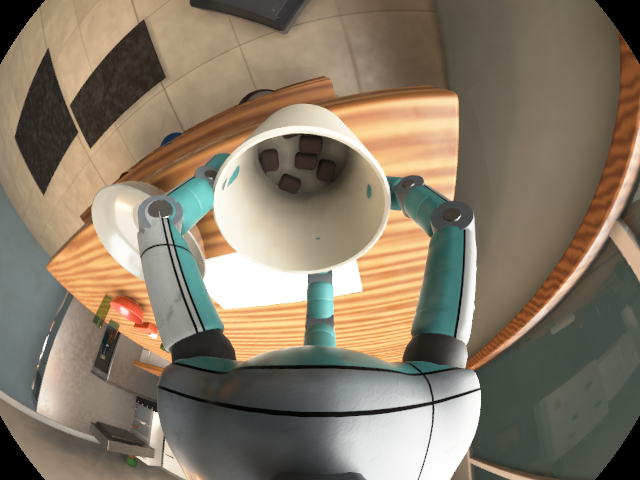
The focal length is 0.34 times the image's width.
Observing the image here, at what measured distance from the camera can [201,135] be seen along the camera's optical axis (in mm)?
507

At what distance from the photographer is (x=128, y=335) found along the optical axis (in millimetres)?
876

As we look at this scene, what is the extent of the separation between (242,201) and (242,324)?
22.09 inches

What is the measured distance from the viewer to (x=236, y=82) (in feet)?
2.812

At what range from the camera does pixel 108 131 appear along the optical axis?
87.8 cm

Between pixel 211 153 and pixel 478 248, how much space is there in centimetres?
131.2

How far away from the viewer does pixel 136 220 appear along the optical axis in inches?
11.92

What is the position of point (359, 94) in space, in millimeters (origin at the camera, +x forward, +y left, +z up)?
(245, -53, 193)

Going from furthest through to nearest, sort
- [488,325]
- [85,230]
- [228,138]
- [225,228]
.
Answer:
[488,325] > [85,230] > [228,138] > [225,228]

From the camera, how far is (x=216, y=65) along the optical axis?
30.52 inches

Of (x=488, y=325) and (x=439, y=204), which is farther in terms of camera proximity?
(x=488, y=325)

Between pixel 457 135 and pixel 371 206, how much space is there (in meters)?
0.223

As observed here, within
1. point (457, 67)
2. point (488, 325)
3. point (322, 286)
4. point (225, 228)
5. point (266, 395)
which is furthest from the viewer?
point (488, 325)

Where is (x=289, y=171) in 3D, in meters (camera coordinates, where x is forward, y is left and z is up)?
(0.169, 0.024, 0.055)

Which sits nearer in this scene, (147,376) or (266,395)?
(266,395)

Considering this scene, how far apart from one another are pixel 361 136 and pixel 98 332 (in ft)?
14.879

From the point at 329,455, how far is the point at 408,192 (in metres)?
0.100

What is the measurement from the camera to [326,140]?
152 mm

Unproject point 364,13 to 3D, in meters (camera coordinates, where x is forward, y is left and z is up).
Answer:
(0.620, -0.208, 1.059)

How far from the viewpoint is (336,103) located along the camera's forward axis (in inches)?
8.76

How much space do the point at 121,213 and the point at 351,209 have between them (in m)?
0.403

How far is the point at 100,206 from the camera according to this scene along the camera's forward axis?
23.0 centimetres

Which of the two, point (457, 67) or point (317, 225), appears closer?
point (317, 225)
